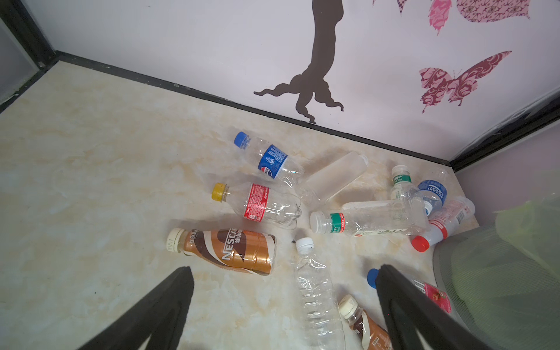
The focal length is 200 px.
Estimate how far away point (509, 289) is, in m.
0.325
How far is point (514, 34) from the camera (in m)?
0.400
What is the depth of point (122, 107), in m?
0.406
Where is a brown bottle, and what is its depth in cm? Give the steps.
Location: (242, 250)
Opposite edges: (167, 238), (274, 256)
Size in pixels = √((274 − 167)² + (256 − 238)²) = 109 px
Actual size ≈ 16.3 cm
Distance = focal length × actual size ÷ size in pixels = 200 × 16.3 ÷ 109 = 29.9 cm
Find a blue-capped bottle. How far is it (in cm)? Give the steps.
Location: (263, 155)
Opposite edges: (235, 137), (300, 180)
Size in pixels = √((300 − 235)² + (180 − 137)²) = 78 px
Actual size ≈ 15.7 cm
Distance = focal length × actual size ÷ size in pixels = 200 × 15.7 ÷ 78 = 40.3 cm
